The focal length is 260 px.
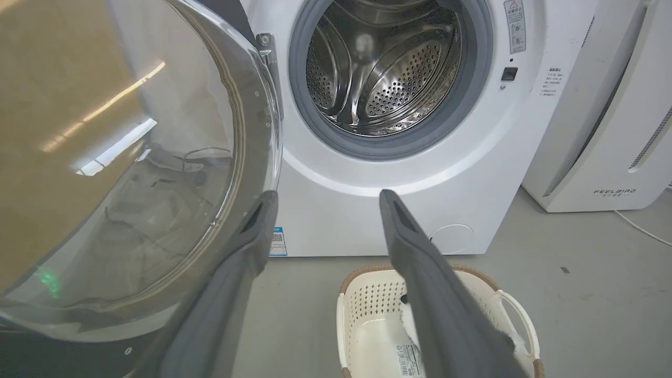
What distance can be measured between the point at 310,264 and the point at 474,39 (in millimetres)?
611

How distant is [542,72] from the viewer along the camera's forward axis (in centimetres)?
40.7

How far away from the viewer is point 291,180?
1.768ft

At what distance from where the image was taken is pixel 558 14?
1.179 feet

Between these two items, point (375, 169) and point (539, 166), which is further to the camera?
point (539, 166)

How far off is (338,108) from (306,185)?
1.310 feet

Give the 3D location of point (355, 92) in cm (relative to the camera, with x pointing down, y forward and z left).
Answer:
(-28.6, 81.6, -7.1)

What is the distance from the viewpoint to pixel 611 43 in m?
0.565

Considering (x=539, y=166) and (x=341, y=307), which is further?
(x=539, y=166)

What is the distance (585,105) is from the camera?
2.170ft

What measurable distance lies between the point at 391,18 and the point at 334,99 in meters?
0.277

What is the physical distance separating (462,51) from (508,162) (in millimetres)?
241

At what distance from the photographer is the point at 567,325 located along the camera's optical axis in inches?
21.29

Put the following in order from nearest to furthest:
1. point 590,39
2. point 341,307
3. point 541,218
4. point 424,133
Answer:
1. point 341,307
2. point 424,133
3. point 590,39
4. point 541,218

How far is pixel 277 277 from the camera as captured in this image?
66.7 cm

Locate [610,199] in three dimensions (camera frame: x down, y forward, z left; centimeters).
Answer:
(5.4, 77.3, -89.3)

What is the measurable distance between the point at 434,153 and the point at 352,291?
32.0 cm

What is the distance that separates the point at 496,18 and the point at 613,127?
0.541 meters

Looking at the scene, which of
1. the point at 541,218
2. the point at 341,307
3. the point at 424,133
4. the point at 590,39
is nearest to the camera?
the point at 341,307

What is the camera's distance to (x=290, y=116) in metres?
0.479

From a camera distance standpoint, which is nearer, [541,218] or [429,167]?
[429,167]

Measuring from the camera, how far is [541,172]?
0.838 meters

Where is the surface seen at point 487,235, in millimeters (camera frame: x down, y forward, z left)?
(134, 633, -386)
